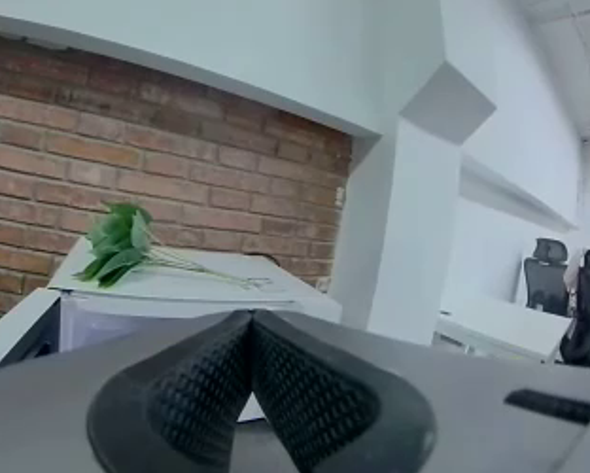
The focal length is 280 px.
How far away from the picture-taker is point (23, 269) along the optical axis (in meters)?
0.503

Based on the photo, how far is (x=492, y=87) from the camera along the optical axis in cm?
84.7

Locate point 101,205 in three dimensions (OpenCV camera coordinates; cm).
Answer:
(-45.4, -5.8, 57.7)

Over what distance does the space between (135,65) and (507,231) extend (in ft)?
8.413

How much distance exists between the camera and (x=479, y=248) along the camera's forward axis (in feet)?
5.714

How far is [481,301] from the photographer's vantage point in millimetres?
1728

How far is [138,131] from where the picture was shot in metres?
0.589

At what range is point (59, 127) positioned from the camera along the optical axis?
484 millimetres

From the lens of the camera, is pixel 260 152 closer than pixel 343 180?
Yes

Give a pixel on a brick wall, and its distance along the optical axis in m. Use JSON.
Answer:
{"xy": [23, 148], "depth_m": 0.448}

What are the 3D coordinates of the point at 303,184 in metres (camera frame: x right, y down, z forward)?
(0.028, -0.161, 0.882)

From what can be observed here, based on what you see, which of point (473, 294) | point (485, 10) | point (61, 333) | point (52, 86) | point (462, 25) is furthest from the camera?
point (473, 294)

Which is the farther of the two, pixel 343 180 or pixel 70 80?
pixel 343 180

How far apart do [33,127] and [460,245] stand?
192.6 centimetres

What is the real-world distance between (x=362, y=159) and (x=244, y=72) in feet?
1.654

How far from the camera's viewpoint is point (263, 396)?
0.106 metres

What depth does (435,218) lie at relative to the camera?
96.8 cm

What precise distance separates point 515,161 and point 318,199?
1.515 metres
